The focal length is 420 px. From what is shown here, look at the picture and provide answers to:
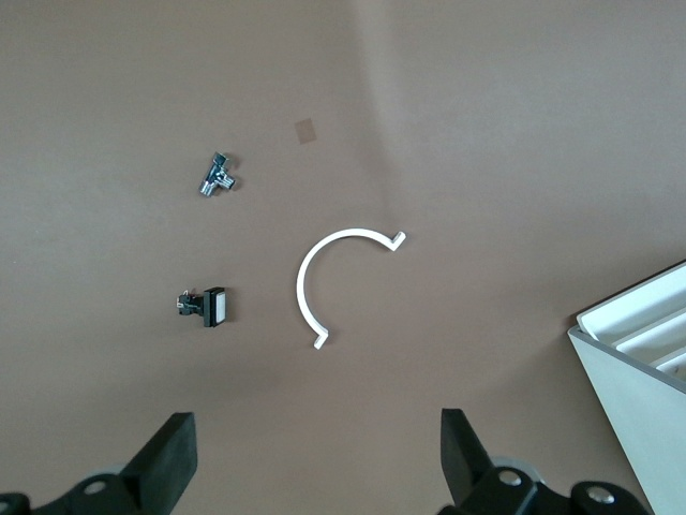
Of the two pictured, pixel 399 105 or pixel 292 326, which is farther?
pixel 292 326

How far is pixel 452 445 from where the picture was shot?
13.2 cm

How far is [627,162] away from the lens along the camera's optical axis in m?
0.57

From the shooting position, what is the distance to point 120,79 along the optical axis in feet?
1.79

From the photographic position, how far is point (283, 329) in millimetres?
592

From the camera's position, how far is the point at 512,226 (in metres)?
0.58

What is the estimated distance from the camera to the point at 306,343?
596 mm

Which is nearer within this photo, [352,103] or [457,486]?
[457,486]

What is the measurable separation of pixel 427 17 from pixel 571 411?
597 mm

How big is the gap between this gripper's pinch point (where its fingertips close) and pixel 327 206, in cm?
43.0

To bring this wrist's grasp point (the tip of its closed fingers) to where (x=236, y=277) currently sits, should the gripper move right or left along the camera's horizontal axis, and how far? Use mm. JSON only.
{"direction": "left", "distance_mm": 144}

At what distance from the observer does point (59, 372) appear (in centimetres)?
59.3

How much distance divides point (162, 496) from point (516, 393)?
58.9 cm

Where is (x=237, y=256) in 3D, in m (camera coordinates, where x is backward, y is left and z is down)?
(-0.578, 0.151, -0.007)

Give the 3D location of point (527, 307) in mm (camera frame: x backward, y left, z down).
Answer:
(-596, -261, 65)

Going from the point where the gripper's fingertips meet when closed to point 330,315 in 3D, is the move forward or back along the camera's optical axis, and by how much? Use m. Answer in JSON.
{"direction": "forward", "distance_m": 0.427}

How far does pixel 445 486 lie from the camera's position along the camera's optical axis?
62.8cm

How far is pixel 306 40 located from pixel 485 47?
23.8 centimetres

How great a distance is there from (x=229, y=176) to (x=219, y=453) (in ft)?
1.33

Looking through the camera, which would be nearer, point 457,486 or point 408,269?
point 457,486

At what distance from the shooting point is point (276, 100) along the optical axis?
0.55 meters

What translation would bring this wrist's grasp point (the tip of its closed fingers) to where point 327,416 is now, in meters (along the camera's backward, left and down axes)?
(-0.446, 0.017, 0.165)

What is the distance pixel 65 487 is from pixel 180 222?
1.429 feet

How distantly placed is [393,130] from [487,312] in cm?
28.8

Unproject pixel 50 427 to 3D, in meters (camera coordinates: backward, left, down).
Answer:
(-0.603, 0.433, 0.242)
